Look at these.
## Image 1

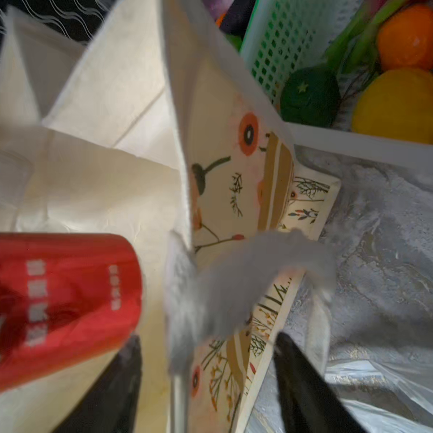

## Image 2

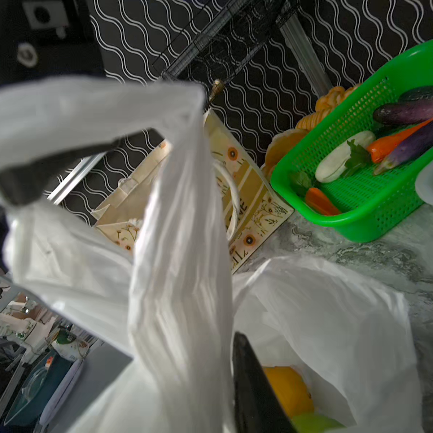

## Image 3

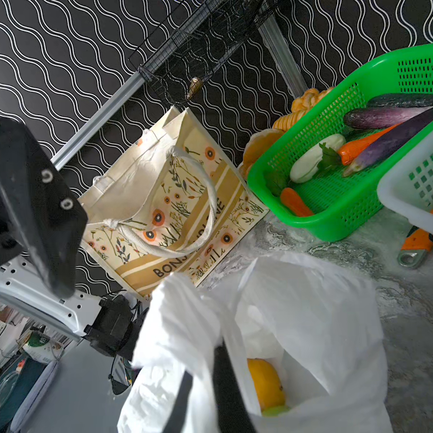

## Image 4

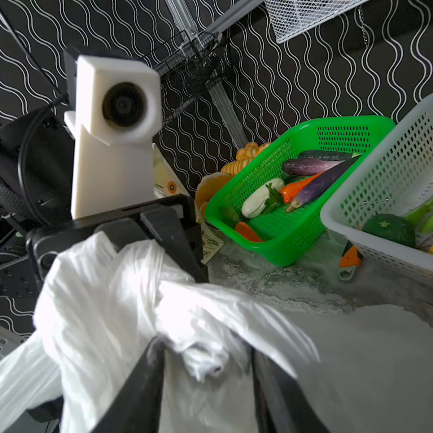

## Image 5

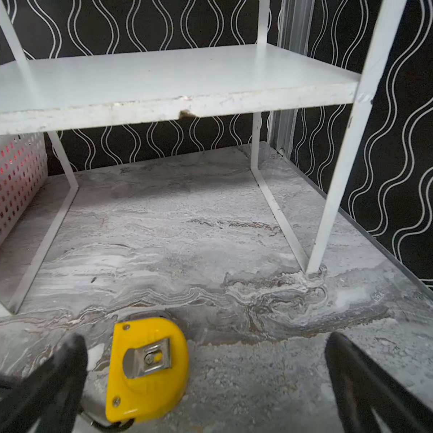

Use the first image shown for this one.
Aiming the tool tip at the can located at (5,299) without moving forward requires 7.8 cm left and 1.6 cm up.
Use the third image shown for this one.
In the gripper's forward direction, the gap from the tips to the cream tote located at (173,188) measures 36.4 cm.
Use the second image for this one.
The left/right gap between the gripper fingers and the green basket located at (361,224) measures 22.4 cm right.
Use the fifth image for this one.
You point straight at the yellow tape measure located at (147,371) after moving 3.8 cm left and 7.3 cm down.
